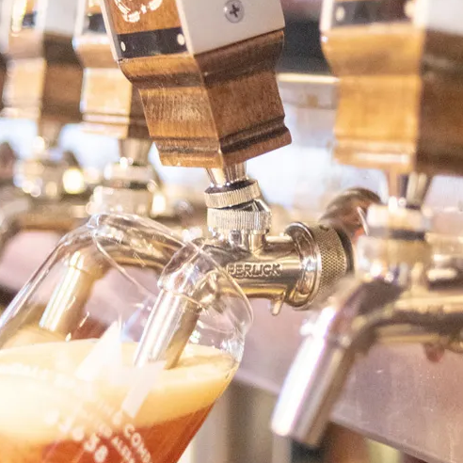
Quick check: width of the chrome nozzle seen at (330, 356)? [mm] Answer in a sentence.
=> Width-wise, the chrome nozzle seen at (330, 356) comes in at 19 millimetres.
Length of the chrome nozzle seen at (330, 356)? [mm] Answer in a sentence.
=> In real life, the chrome nozzle seen at (330, 356) is about 62 millimetres long.
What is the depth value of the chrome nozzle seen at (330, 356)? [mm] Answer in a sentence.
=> From the lens, the chrome nozzle seen at (330, 356) is about 522 millimetres away.
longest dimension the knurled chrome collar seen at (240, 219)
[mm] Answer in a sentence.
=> The real-world length of the knurled chrome collar seen at (240, 219) comes to approximately 27 millimetres.
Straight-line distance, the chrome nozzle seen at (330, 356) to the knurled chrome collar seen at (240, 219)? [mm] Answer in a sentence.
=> Measured in 3D, the distance from the chrome nozzle seen at (330, 356) to the knurled chrome collar seen at (240, 219) is 107 millimetres.
